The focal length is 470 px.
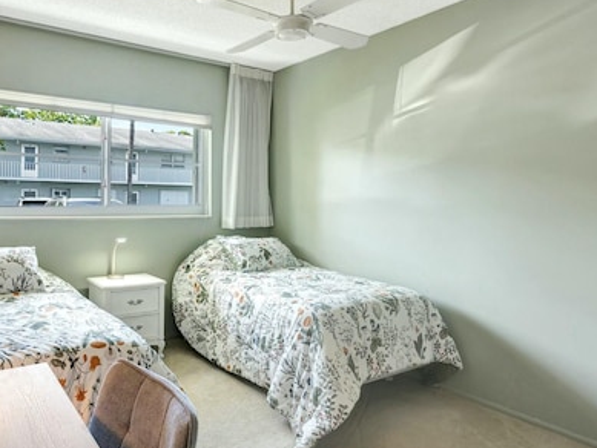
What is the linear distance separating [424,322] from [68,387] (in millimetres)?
2083

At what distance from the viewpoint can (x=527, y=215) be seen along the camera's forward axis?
2845mm

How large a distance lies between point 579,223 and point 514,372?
3.00 ft

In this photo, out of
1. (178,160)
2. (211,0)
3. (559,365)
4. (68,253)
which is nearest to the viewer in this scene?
(211,0)

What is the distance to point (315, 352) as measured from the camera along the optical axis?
2.49 m

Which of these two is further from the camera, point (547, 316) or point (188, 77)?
point (188, 77)

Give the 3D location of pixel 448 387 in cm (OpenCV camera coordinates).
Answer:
(94, 105, 324)

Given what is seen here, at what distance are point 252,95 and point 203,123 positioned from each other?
1.80ft

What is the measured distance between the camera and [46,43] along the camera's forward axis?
318 cm

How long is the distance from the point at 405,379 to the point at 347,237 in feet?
3.65

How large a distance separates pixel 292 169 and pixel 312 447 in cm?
255

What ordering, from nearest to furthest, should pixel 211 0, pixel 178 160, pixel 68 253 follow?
pixel 211 0 < pixel 68 253 < pixel 178 160

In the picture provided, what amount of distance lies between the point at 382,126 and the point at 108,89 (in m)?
2.12

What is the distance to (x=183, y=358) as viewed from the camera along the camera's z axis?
3.53m

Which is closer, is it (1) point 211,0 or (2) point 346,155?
(1) point 211,0

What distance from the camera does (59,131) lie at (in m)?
3.37

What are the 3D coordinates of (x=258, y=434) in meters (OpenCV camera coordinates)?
(-0.22, 1.10, 2.49)

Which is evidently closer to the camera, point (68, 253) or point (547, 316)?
point (547, 316)

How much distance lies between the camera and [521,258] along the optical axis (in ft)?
9.44

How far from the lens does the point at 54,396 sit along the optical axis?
1192 mm

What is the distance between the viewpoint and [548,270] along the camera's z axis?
9.11 ft

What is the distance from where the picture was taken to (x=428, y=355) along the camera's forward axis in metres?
3.01

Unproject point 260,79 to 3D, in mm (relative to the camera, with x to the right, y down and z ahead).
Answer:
(-371, -1355, 4335)
